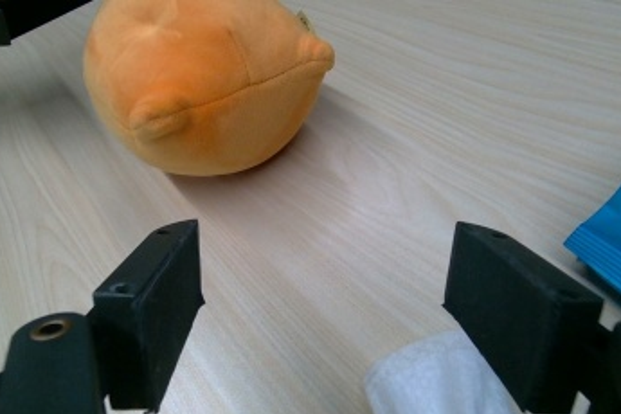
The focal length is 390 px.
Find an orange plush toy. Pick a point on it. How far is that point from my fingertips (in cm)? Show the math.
Where the fingertips would meet: at (316, 246), depth ≈ 11.2 cm
Orange plush toy: at (207, 67), depth ≈ 18.0 cm
Ahead = object depth − fingertip depth = 18.0 − 11.2 = 6.8 cm
Right of the fingertips ≈ -4.4 cm
Down from the fingertips ≈ -7.7 cm
Distance = √(ahead² + right² + down²) = √(6.8² + (-4.4)² + (-7.7)²) = 11.2 cm
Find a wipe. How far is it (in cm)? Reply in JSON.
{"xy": [618, 242], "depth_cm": 14.4}
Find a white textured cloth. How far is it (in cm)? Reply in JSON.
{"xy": [436, 391], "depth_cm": 13.9}
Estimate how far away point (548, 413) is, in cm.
7.2
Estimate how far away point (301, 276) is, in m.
0.196
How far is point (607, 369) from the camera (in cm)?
6.1
